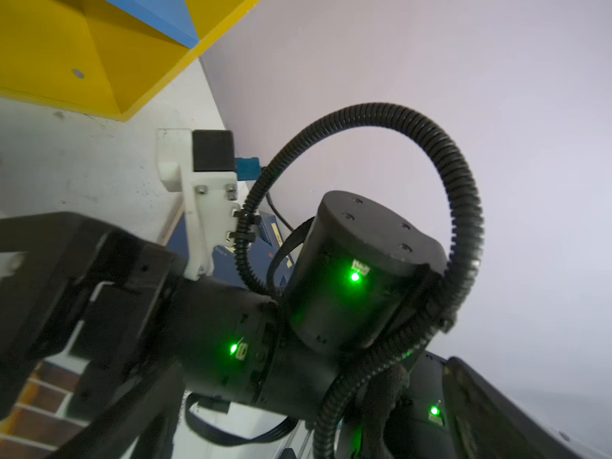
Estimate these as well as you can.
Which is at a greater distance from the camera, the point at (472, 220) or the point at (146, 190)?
the point at (146, 190)
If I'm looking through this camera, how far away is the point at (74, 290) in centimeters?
~9.6 centimetres
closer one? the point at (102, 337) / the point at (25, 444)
the point at (102, 337)
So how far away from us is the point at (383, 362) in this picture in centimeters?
~10.9 centimetres
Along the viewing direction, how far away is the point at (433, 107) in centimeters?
~40.6 centimetres
